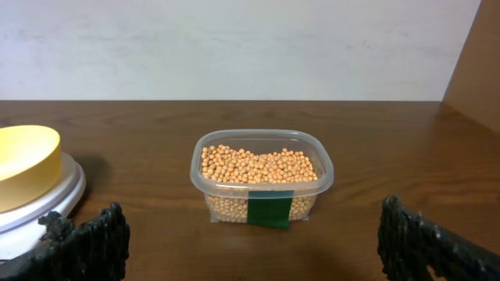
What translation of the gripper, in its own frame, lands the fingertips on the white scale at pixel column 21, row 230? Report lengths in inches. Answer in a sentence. Move the gripper 9.1 inches left, 4.8 inches down and 4.8 inches forward.
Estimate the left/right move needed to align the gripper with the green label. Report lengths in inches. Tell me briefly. 0.8 inches right, roughly.
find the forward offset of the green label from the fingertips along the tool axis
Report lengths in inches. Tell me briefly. I'd say 5.7 inches.
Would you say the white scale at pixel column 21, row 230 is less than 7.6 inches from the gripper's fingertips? no
